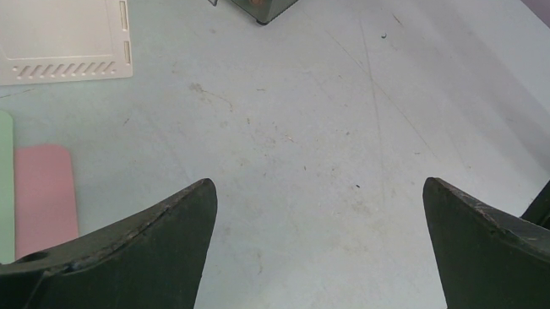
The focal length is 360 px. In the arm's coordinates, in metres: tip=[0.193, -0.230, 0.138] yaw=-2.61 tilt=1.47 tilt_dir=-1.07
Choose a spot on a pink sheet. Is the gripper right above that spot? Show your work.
Pink sheet: at (46, 216)
Spot straight below the gripper: (251, 266)
Error right in the image ≈ -0.130 m
Error up in the image ≈ 0.017 m
Image right, in the arm's axes = (cos(yaw), sin(yaw)) = (cos(-2.61), sin(-2.61)) = (-0.862, -0.507)
Image up, in the arm's axes = (-sin(yaw), cos(yaw)) = (0.507, -0.862)
Move = error right × image right + error up × image up = -0.130 × (-0.862, -0.507) + 0.017 × (0.507, -0.862) = (0.121, 0.051) m
New position = tip + move = (0.193, -0.230) + (0.121, 0.051) = (0.314, -0.179) m
Length of the move = √(0.121² + 0.051²) = 0.131 m
Lined up (within 0.02 m)? 0.131 ≥ 0.02, so no
